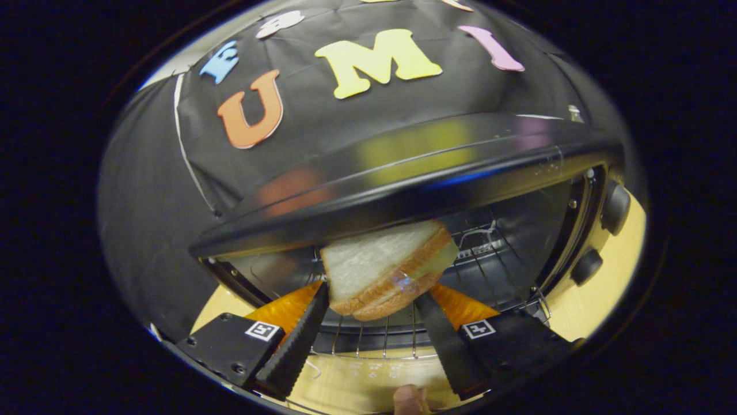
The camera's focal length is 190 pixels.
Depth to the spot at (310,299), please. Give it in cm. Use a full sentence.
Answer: Seen from the camera, the spot at (310,299) lies at a depth of 11.7 centimetres.
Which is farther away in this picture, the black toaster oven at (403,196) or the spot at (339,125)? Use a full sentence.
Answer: Depth comparison of the black toaster oven at (403,196) and the spot at (339,125): the farther is the spot at (339,125).
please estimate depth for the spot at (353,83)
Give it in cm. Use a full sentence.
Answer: In this image, the depth of the spot at (353,83) is roughly 41.6 centimetres.
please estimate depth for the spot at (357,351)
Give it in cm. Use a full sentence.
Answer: The range from the camera to the spot at (357,351) is 15.0 centimetres.
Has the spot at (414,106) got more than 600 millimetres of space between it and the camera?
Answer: no
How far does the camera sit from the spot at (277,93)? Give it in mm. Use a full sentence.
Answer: The range from the camera to the spot at (277,93) is 436 millimetres.
